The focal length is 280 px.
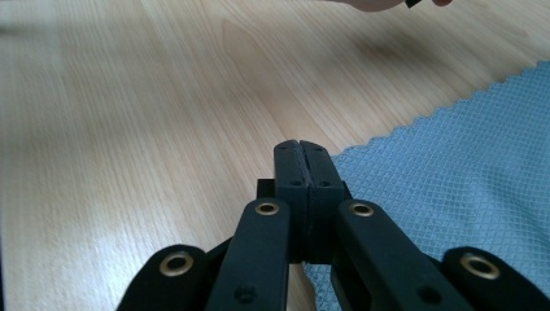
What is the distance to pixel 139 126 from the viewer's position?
14.5 cm

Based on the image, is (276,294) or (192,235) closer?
(276,294)

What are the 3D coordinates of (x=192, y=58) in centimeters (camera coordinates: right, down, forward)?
(-5.1, -6.0, 17.4)

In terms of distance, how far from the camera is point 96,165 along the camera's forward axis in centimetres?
13.2

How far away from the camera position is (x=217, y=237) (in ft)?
0.40

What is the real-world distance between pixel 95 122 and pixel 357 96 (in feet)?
0.48

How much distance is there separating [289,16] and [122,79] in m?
0.12

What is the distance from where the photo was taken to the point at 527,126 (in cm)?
16.5

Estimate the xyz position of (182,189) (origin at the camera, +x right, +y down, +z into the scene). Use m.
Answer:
(-0.042, 0.016, 0.130)

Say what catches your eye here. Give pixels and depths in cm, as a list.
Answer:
- cloth [454, 188]: 14.3 cm

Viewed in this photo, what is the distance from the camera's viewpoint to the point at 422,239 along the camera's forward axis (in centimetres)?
11.2

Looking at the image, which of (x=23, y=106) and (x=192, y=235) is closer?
(x=192, y=235)

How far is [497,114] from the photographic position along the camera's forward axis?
167 millimetres

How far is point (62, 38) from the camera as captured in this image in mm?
172

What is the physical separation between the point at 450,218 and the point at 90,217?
16.5 cm

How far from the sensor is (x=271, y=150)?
0.15 meters

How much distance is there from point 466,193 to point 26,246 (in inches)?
7.82

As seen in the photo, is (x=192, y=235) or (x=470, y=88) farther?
(x=470, y=88)
